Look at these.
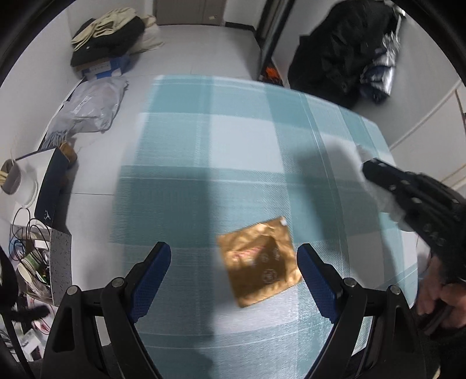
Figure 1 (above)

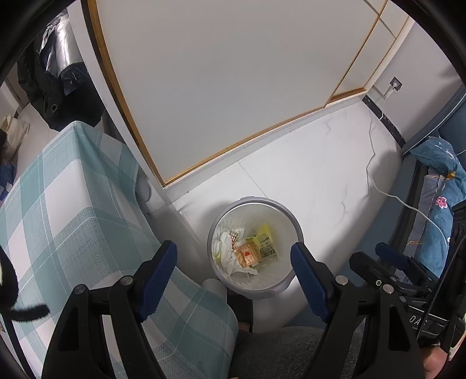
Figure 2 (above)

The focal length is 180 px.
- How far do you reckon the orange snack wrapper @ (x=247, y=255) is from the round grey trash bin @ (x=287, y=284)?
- approx. 192 mm
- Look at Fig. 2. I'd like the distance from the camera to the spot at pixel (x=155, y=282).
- approx. 79 mm
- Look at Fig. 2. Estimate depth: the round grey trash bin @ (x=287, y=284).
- approx. 322 mm
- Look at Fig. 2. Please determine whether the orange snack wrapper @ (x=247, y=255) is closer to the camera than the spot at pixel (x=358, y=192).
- yes
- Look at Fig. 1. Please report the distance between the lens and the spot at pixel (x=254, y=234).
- approx. 145 mm
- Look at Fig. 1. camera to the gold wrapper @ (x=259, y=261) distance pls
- approx. 138 mm
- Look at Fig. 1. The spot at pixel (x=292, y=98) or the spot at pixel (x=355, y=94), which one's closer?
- the spot at pixel (x=292, y=98)
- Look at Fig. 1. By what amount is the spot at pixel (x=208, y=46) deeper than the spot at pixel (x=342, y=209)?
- approx. 875 mm
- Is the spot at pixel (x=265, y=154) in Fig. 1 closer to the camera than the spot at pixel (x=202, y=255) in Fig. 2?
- yes
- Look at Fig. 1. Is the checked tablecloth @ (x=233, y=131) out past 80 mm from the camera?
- yes
